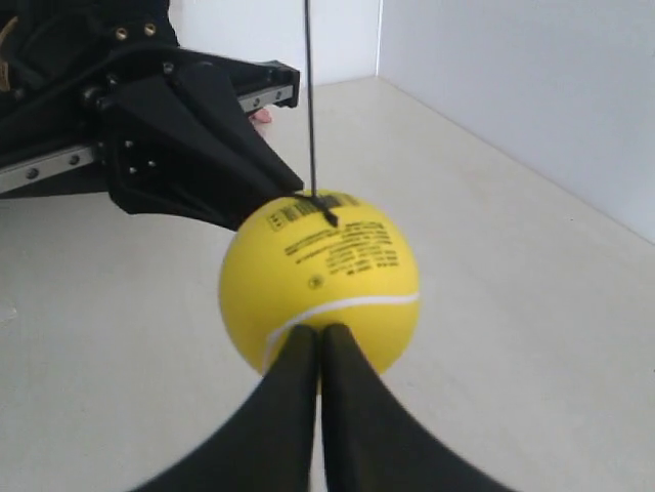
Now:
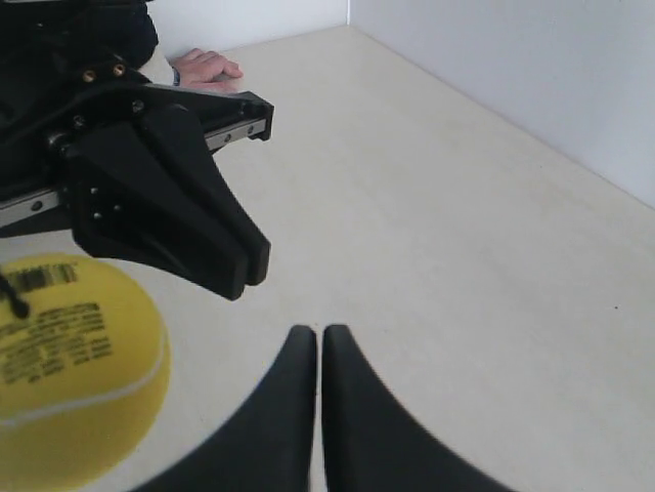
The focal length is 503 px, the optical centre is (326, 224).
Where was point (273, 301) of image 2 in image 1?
hidden
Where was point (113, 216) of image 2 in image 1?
moved
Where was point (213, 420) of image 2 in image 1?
hidden
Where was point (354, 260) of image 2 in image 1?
hidden
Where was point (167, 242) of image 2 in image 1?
moved
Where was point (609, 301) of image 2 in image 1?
[650, 346]
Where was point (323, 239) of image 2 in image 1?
hidden
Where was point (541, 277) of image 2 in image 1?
[577, 317]
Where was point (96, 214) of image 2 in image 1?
moved
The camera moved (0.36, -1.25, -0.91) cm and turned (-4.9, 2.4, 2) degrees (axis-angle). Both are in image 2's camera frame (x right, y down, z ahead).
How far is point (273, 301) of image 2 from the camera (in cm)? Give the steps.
Same point in image 1: hidden, so can't triangulate
Estimated depth ~ 42.3 cm
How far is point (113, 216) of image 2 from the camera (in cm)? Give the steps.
Same point in image 1: it moved, so can't triangulate
Estimated depth ~ 17.4 cm
